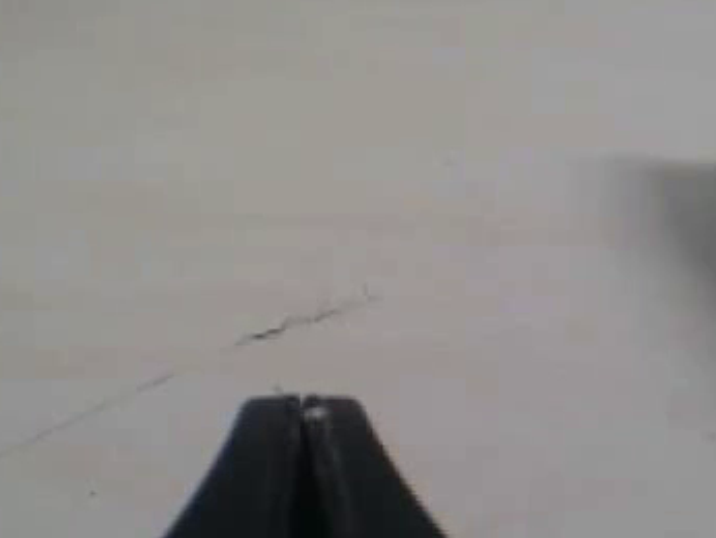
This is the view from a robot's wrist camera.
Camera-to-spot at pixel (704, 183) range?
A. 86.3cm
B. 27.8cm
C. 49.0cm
C. 49.0cm
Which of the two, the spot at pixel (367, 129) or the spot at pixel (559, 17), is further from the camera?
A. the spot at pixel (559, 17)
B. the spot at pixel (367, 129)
A. the spot at pixel (559, 17)
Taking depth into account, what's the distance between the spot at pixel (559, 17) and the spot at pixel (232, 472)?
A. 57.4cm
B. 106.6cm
A. 57.4cm
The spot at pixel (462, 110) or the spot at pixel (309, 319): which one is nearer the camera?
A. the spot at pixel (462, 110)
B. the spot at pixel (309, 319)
B. the spot at pixel (309, 319)
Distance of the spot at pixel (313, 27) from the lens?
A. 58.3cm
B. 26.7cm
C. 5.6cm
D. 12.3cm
A. 58.3cm
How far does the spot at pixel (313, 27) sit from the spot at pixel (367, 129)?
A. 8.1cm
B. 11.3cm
B. 11.3cm
